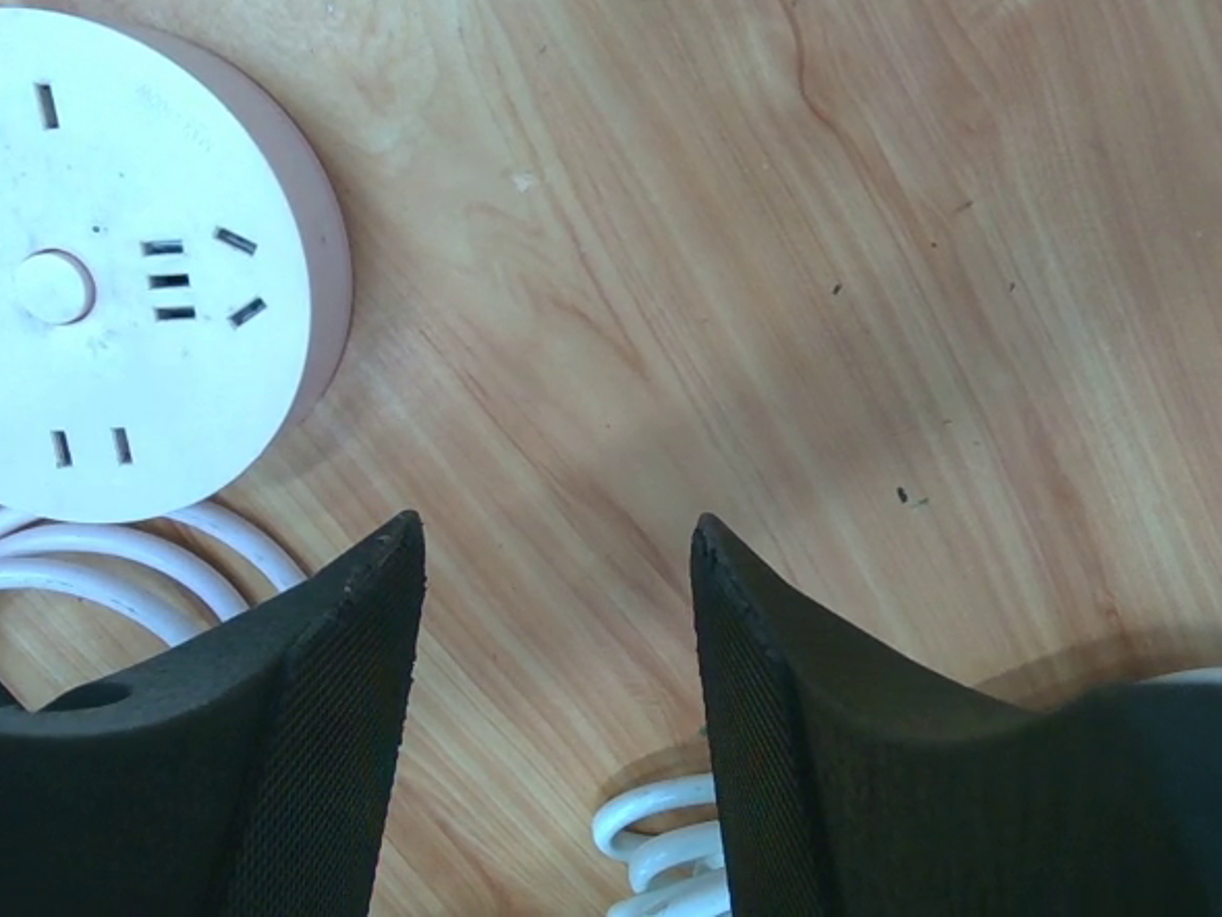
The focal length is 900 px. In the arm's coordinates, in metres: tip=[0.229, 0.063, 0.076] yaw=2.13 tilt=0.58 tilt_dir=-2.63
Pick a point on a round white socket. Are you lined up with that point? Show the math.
Round white socket: pixel (71, 243)
Spot straight below the gripper: (559, 421)
Gap right in the picture ≈ -0.092 m
Gap up in the picture ≈ 0.045 m
Picture right, in the arm's axes = (cos(yaw), sin(yaw)) = (cos(2.13), sin(2.13)) = (-0.531, 0.848)
Picture up, in the arm's axes = (-sin(yaw), cos(yaw)) = (-0.848, -0.531)
Move = gap right × picture right + gap up × picture up = -0.092 × (-0.531, 0.848) + 0.045 × (-0.848, -0.531) = (0.011, -0.102) m
Target = tip + move = (0.229, 0.063) + (0.011, -0.102) = (0.240, -0.039) m
Distance to move = √(0.011² + (-0.102)²) = 0.103 m
Lined up (within 0.02 m)? 0.103 ≥ 0.02, so no
